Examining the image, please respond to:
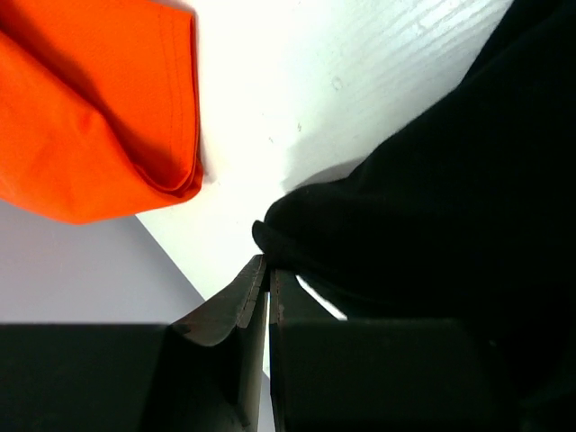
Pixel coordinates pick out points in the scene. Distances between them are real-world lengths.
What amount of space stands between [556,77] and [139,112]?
0.186m

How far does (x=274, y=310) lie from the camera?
0.293 ft

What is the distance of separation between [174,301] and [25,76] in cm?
29.6

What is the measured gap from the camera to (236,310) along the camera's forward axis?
0.086 m

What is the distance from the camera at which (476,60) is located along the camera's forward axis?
0.316 feet

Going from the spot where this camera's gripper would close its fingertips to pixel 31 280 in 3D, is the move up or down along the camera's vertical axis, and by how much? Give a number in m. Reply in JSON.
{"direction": "down", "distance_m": 0.041}

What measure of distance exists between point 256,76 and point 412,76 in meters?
0.070

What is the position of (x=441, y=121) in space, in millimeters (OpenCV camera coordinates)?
(47, -30, 105)

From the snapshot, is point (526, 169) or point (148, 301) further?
point (148, 301)

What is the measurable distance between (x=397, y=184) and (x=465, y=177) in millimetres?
23

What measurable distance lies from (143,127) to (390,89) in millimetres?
142

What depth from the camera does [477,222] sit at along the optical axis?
0.384ft

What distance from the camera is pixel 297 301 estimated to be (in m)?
0.092

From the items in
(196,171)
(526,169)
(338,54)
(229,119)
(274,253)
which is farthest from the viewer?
(196,171)

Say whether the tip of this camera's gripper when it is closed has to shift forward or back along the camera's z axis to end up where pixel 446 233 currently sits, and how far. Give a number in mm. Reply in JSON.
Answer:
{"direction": "back", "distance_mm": 24}

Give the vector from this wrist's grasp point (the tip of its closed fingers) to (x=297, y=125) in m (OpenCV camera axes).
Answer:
(0.011, -0.059, 0.006)

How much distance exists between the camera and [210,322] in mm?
77

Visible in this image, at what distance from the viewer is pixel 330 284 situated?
15.2 cm

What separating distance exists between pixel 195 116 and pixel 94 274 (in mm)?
265

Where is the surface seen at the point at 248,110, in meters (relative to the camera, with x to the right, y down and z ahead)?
(-0.017, -0.054, 0.169)

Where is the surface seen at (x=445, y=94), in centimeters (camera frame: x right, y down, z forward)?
(5.0, -4.0, 10.9)

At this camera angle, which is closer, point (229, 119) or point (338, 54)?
point (338, 54)

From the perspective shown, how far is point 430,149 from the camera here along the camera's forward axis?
0.369 ft

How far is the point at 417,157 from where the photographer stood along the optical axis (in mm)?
117

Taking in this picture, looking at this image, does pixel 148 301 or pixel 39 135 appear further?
pixel 148 301

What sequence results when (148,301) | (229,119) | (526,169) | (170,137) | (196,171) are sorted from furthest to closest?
(148,301) > (196,171) > (170,137) > (229,119) > (526,169)

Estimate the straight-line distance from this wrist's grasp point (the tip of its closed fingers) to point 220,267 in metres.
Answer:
0.175
